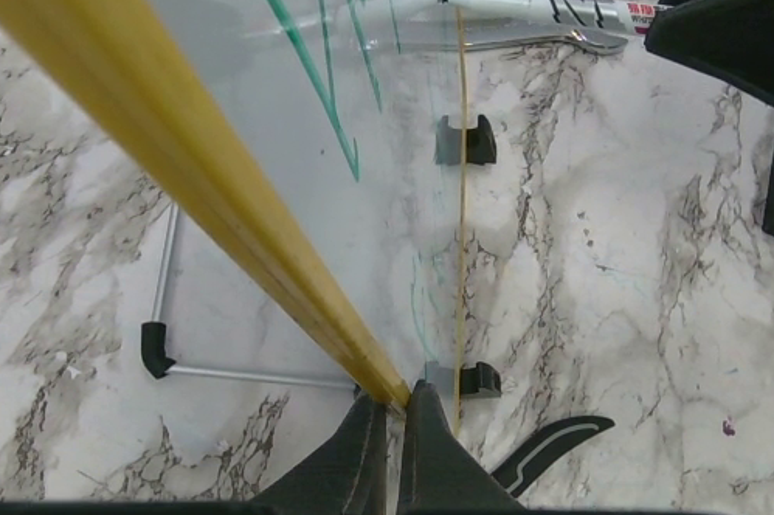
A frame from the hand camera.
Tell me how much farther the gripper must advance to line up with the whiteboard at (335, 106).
13 millimetres
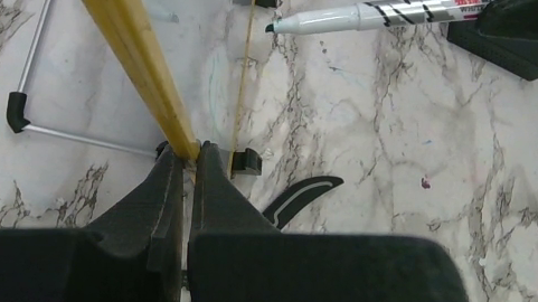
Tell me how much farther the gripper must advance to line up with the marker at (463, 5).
38 millimetres
